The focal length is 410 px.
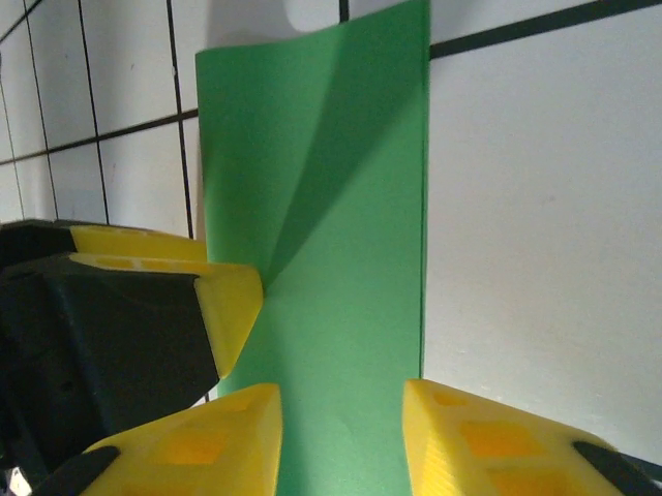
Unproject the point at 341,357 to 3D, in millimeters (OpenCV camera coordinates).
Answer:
(4, 38, 147)

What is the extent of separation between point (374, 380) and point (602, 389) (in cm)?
6.7

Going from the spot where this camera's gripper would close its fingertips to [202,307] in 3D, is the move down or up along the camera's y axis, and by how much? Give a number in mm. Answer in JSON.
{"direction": "up", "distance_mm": 18}

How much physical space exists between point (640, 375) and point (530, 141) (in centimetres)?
5.8

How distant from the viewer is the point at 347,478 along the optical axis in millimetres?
155

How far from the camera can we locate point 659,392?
3.46 inches

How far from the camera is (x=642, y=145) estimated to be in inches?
3.28

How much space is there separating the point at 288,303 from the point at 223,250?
38mm

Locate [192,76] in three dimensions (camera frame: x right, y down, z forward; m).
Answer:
(-0.061, -0.078, 0.180)

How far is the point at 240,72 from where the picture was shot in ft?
0.517

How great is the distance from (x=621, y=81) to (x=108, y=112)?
0.829 ft

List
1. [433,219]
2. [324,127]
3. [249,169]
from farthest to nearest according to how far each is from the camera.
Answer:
[249,169] → [324,127] → [433,219]

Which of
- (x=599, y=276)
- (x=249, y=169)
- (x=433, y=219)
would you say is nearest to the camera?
(x=599, y=276)

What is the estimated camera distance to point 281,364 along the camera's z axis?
0.168m

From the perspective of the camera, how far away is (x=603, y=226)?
0.295ft

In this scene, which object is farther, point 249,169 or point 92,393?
point 249,169

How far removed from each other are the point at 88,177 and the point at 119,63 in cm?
8.8

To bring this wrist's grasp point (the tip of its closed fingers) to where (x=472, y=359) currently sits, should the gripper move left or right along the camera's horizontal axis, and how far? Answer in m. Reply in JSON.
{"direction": "right", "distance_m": 0.038}

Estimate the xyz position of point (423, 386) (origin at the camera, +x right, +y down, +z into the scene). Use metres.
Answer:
(0.019, 0.028, 0.084)

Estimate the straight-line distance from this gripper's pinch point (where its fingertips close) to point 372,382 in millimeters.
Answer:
49

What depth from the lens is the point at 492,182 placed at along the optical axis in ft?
0.341

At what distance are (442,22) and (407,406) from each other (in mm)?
96

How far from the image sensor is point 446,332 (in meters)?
0.119

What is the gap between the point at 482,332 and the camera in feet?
0.367

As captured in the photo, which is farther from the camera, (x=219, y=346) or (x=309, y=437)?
(x=309, y=437)

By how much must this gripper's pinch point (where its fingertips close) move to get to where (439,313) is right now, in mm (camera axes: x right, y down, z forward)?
(30, -16, 27)

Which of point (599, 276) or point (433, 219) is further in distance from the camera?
point (433, 219)
